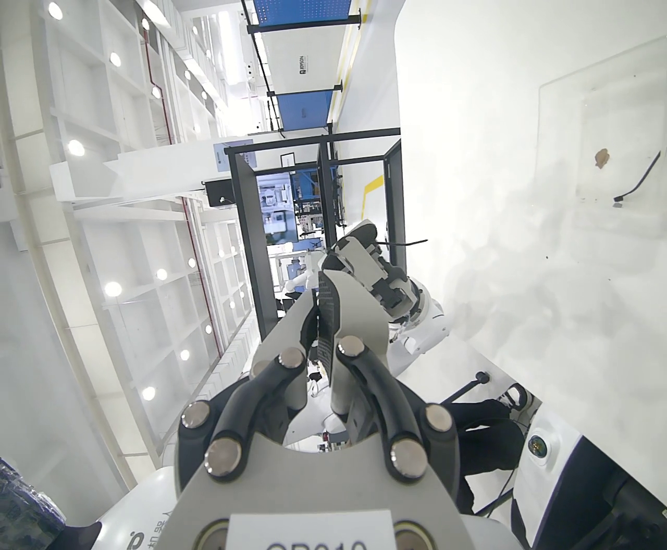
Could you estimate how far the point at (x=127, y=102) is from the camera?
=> The camera sees the point at (x=127, y=102) at a depth of 3.25 m.
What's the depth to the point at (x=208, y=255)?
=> The distance from the camera to the point at (x=208, y=255) is 4.60 m.
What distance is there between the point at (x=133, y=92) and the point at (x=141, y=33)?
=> The point at (x=133, y=92) and the point at (x=141, y=33) sit about 1.16 m from each other.
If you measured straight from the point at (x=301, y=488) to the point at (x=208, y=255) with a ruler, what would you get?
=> A straight line from the point at (x=301, y=488) to the point at (x=208, y=255) would be 5.07 m long.
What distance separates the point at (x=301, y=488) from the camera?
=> The depth of the point at (x=301, y=488) is 0.05 m.
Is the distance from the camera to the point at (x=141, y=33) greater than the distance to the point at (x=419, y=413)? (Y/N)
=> Y
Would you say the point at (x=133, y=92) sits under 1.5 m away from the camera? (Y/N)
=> N
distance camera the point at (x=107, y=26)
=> The distance from the camera to the point at (x=107, y=26) is 2.81 m.
